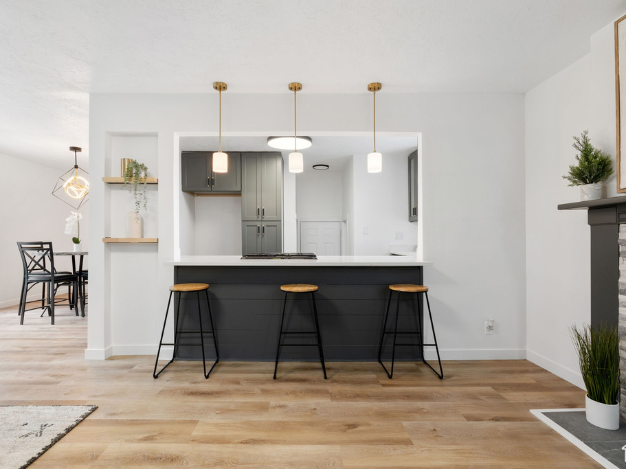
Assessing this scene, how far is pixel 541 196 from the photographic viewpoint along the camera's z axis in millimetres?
3014

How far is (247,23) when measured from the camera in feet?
6.99

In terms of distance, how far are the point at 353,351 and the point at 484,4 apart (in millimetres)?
2688

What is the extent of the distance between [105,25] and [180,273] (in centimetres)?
197

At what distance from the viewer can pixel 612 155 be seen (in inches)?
89.8

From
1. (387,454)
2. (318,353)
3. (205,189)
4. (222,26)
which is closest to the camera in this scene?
(387,454)

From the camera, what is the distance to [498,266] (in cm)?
322

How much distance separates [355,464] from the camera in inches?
67.6

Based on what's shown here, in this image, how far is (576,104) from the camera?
2.66 metres

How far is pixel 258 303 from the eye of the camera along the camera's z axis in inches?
124

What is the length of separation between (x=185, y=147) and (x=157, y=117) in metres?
1.95

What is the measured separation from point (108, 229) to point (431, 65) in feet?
10.3

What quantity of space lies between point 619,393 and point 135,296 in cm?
369

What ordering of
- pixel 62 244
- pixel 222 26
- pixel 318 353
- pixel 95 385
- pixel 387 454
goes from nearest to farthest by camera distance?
pixel 387 454 → pixel 222 26 → pixel 95 385 → pixel 318 353 → pixel 62 244

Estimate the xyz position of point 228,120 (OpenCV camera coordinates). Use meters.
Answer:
(-0.78, -1.05, 3.15)

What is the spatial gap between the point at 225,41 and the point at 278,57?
0.40 m

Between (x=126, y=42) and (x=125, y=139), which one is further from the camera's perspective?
(x=125, y=139)

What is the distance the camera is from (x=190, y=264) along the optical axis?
304 centimetres

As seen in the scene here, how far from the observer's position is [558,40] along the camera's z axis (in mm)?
2377

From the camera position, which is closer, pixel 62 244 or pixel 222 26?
pixel 222 26

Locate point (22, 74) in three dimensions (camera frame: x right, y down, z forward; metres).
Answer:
(-2.35, -1.29, 2.71)

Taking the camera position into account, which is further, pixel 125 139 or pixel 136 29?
pixel 125 139

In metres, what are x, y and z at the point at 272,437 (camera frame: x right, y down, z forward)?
(-0.23, 1.14, 1.93)
